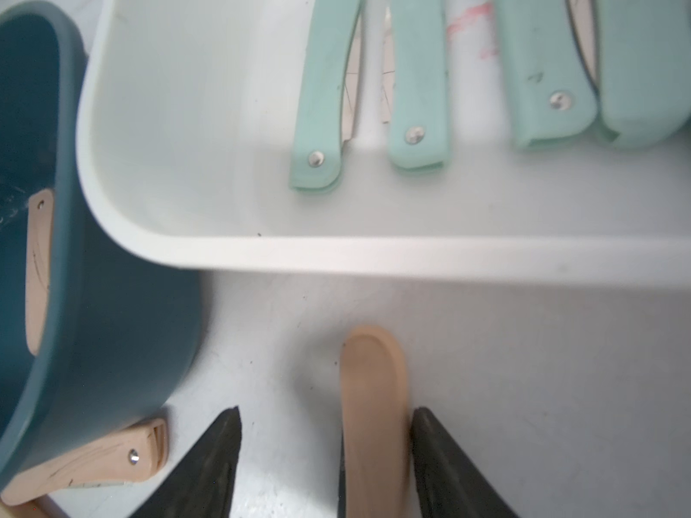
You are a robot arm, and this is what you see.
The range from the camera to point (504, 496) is 0.086 m.
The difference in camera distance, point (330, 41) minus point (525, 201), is 0.025 m.
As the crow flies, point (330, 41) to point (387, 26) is 0.024 m.
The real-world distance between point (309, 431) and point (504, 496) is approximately 0.062 m.
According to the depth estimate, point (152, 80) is 0.095 m from the camera.
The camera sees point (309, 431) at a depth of 0.106 m.
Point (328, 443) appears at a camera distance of 0.103 m.
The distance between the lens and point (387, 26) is 0.119 m.
